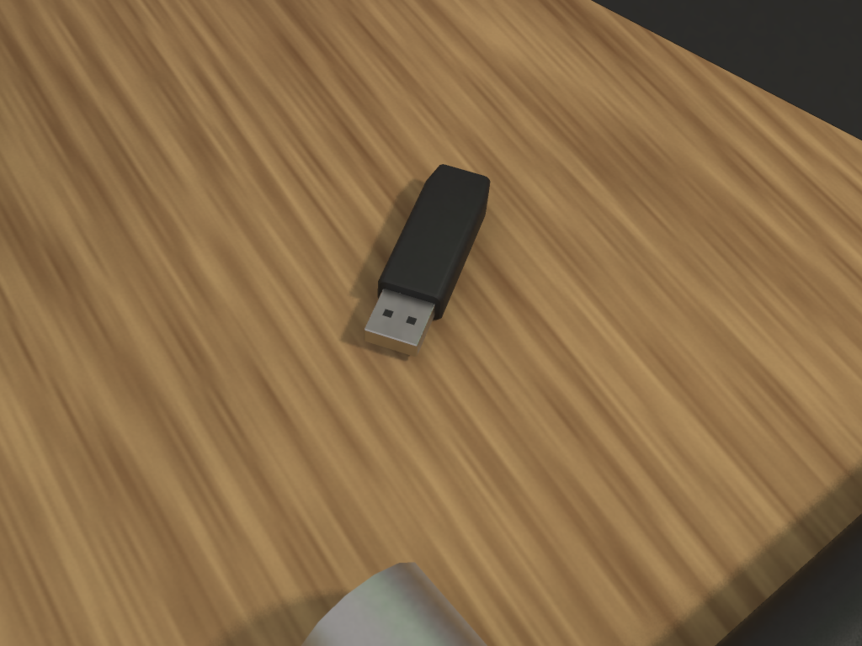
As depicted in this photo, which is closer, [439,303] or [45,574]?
[45,574]

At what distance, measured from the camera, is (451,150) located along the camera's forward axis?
290 millimetres

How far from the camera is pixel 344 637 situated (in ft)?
0.625

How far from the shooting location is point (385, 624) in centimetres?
19.0

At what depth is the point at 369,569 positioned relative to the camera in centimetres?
22.4

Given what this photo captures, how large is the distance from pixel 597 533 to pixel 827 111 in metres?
0.139

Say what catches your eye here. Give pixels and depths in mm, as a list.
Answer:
- plug (428, 258): 258 mm

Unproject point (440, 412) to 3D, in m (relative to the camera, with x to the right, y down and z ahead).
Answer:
(0.002, 0.019, 0.246)

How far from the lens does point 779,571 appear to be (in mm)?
228

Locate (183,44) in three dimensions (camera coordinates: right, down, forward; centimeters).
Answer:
(-6.5, -7.3, 30.8)

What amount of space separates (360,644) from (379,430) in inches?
2.39

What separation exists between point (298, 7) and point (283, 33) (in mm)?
11

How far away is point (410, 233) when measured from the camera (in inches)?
10.32

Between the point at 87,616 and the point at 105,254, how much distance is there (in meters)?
0.086

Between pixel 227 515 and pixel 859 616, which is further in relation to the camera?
pixel 227 515

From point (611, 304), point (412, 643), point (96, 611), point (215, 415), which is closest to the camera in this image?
point (412, 643)

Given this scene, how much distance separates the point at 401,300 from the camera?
0.254 meters

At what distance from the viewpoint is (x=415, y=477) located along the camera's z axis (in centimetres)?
23.6
